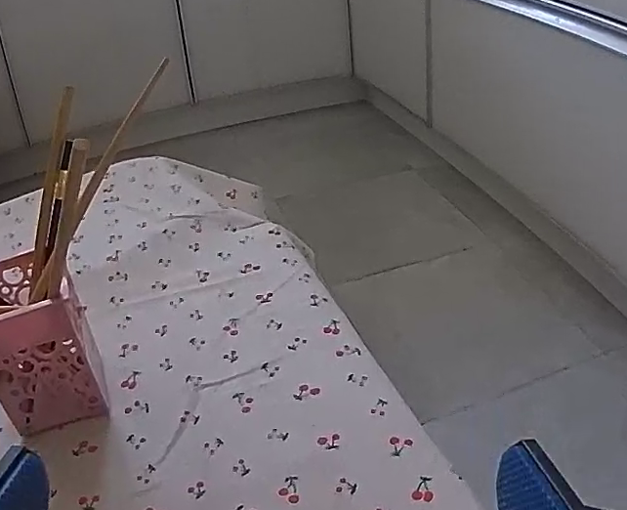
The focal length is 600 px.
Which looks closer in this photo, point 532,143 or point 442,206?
point 532,143

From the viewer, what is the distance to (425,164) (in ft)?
4.074

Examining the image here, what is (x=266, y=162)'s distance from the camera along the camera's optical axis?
4.258ft

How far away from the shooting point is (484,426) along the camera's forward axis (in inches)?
26.68

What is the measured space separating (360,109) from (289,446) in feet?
4.129

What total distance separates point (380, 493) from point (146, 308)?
9.92 inches

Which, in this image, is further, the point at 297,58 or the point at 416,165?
the point at 297,58

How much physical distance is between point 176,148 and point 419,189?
1.944 feet

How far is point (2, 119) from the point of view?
123.3cm

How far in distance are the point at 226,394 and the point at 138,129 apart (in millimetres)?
1121

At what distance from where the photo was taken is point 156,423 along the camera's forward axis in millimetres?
378

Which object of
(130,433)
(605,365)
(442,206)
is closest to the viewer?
(130,433)

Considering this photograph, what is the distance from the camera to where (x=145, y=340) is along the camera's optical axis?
447 mm

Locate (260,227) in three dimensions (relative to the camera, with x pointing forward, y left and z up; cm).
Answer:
(57.8, 5.1, 2.7)

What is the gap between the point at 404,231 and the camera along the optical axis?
3.391 feet

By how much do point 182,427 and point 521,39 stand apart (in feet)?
2.401

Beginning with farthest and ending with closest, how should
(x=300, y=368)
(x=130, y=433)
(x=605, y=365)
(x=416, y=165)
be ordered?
1. (x=416, y=165)
2. (x=605, y=365)
3. (x=300, y=368)
4. (x=130, y=433)

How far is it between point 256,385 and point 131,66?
3.590 ft

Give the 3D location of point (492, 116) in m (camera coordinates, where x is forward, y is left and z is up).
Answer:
(0.952, -0.298, 0.230)

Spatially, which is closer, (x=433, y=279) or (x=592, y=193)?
(x=592, y=193)

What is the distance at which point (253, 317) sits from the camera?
463 millimetres

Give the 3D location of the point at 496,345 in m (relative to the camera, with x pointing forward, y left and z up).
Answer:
(0.786, -0.250, -0.120)

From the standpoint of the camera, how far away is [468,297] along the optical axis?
875mm
